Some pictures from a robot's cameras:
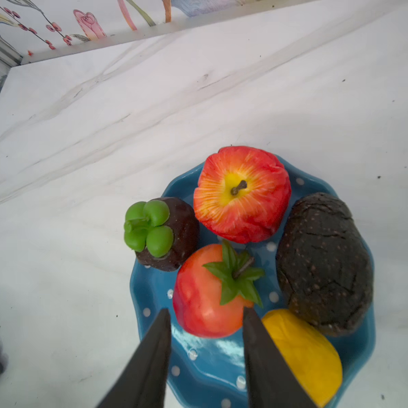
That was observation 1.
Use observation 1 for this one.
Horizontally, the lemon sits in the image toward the right.
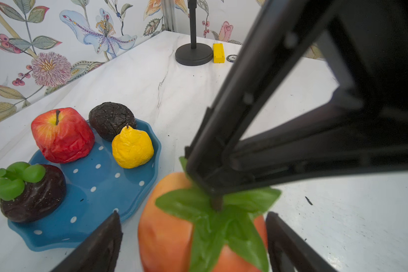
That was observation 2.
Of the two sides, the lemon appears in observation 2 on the left.
